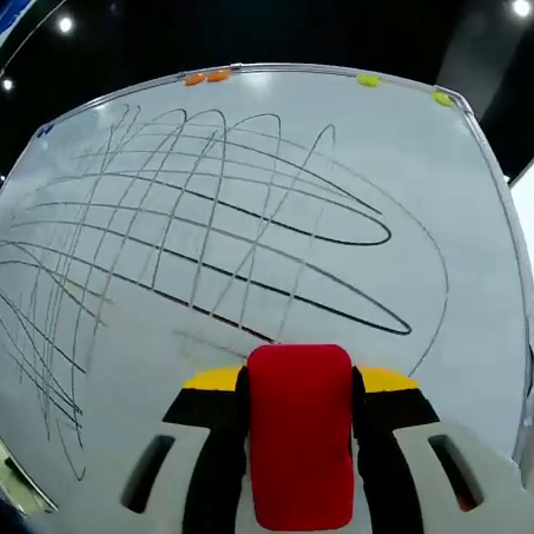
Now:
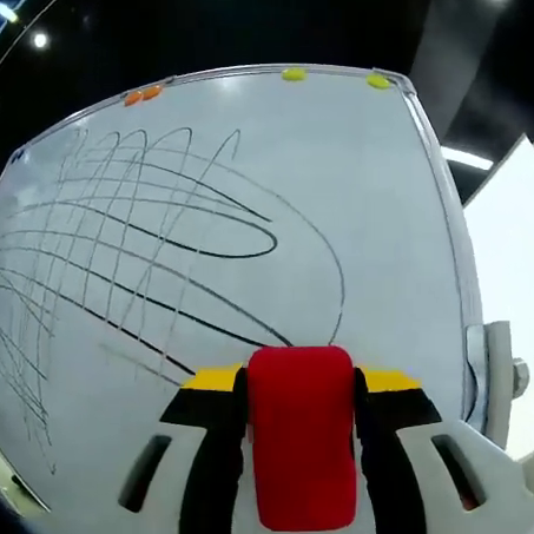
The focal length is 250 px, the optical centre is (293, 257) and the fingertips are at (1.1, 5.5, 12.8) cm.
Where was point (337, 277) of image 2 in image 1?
[441, 269]
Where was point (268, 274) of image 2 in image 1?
[385, 262]
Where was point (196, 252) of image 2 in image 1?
[311, 237]
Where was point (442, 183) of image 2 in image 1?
[504, 197]
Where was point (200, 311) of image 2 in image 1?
[322, 297]
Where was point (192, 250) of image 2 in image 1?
[306, 234]
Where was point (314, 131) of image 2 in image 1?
[401, 138]
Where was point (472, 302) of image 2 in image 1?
[529, 298]
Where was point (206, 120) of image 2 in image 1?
[293, 110]
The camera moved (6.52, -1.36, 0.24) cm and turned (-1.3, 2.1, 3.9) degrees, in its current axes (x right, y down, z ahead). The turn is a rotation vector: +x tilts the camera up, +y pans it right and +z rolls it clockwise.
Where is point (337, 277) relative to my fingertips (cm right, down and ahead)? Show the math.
Match in image 1: (441, 269)
Lens distortion: too large to triangulate
Estimated depth ≈ 14.2 cm
Right of the camera = (x - centre x) × depth / focal length = (337 - 293) × 14.2 / 250 = 2.5 cm
Down from the camera = (y - centre y) × depth / focal length = (277 - 257) × 14.2 / 250 = 1.1 cm
From the fingertips = (right, down, depth) - fingertips = (2.5, 1.1, 14.2) - (1.1, 5.5, 12.8) = (1.4, -4.4, 1.4) cm
Is that point where the fingertips would close? no
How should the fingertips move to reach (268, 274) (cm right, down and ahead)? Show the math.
Match in image 1: (385, 262)
Lens distortion: small
With the camera's turn undone = (385, 262) rotated by (1.3, -2.1, -3.9) degrees = (375, 250)
Disparity in x = 375 - 268 = 107 px
Pixels from centre = 375 - 293 = 82 px
Depth = (focal length × move right - pixels from centre × move ahead) / disparity = (250 × 6.52 - 82 × 0.24) / 107 = (1630 - 19.68) / 107 = 1610.32 / 107 = 15.0 cm
Right of the camera = (x - centre x) × depth / focal length = (268 - 293) × 15.0 / 250 = -1.5 cm
Down from the camera = (y - centre y) × depth / focal length = (274 - 257) × 15.0 / 250 = 1.0 cm
From the fingertips = (right, down, depth) - fingertips = (-1.5, 1.0, 15.0) - (1.1, 5.5, 12.8) = (-2.6, -4.5, 2.2) cm
Is that point where the fingertips would close? no
